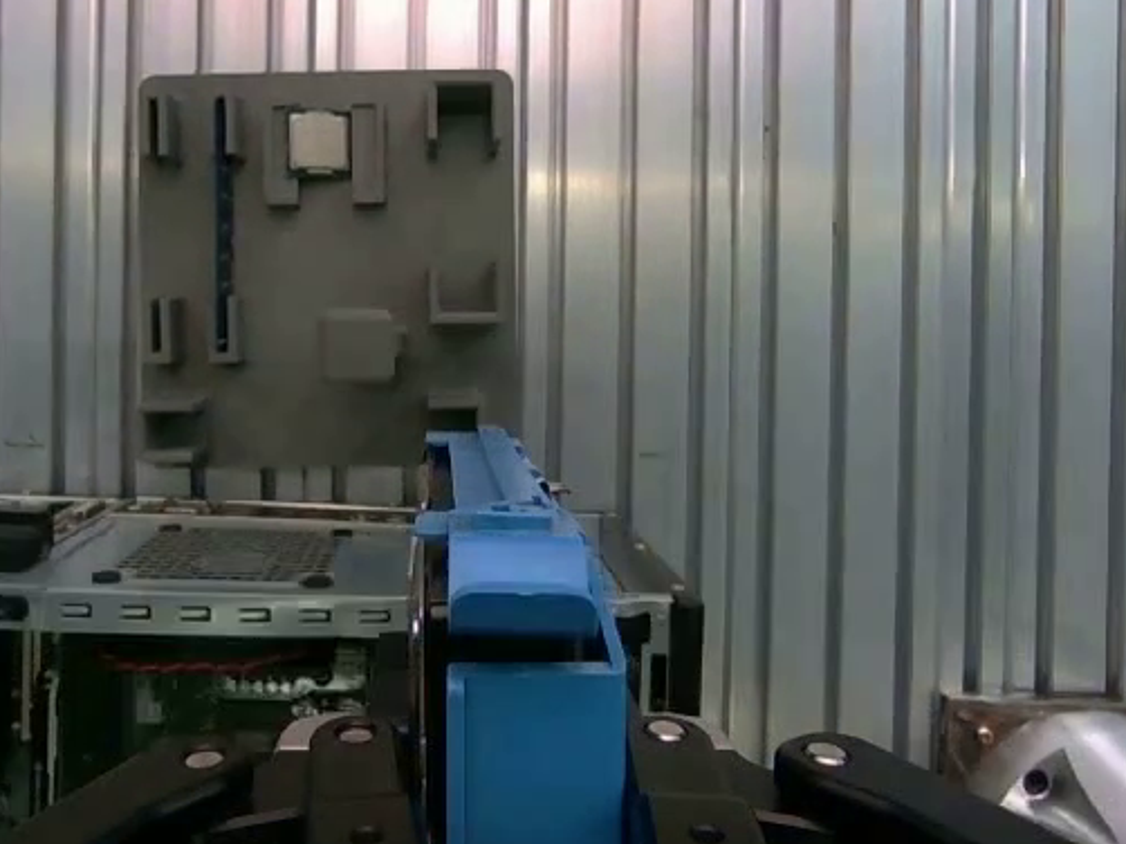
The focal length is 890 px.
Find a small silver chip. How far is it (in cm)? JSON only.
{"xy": [319, 140], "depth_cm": 48.4}
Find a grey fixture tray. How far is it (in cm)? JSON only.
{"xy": [333, 277], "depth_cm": 49.3}
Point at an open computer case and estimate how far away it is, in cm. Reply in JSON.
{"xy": [171, 555], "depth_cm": 37.2}
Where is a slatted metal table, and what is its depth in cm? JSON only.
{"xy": [801, 232], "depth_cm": 49.9}
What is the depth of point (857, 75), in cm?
49.8
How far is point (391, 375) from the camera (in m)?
0.490
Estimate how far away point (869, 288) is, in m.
0.499
